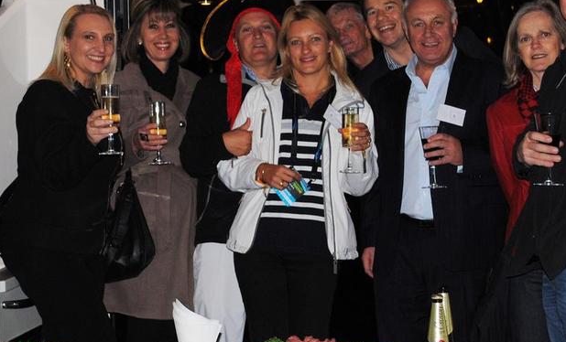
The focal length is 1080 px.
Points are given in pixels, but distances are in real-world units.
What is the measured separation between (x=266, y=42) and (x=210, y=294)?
105cm

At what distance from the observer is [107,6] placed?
5.01 metres

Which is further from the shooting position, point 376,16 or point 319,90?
point 376,16

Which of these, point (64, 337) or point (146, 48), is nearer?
point (64, 337)

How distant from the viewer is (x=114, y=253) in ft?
13.9

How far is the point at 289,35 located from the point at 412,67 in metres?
0.52

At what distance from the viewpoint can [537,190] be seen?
3307mm

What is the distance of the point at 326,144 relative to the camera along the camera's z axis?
4005 millimetres

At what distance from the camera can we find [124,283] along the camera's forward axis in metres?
4.47

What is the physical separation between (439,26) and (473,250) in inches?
34.1

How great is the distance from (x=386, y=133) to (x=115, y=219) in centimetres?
112

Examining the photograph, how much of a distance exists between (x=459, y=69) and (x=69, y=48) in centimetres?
148

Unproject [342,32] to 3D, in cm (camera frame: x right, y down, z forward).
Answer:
(29, -67, 522)

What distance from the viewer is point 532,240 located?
10.8 feet

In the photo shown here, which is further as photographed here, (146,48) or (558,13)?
(146,48)

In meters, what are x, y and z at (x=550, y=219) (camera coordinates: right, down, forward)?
(0.80, 0.14, 3.23)

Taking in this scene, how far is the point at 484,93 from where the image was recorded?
408 cm

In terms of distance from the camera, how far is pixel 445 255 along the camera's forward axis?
3.99 m

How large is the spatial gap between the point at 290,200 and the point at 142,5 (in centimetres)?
123

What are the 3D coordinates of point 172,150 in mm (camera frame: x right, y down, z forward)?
(-456, -85, 4479)

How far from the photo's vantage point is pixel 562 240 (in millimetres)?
3196
